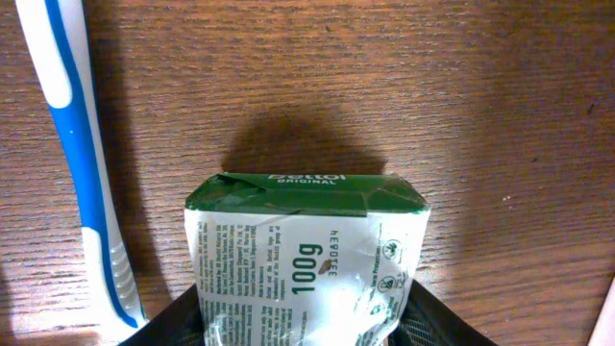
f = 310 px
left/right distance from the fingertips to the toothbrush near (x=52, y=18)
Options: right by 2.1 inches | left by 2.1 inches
left by 2.1 inches
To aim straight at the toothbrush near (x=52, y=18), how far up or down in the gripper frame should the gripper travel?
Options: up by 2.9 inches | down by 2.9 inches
up by 2.9 inches
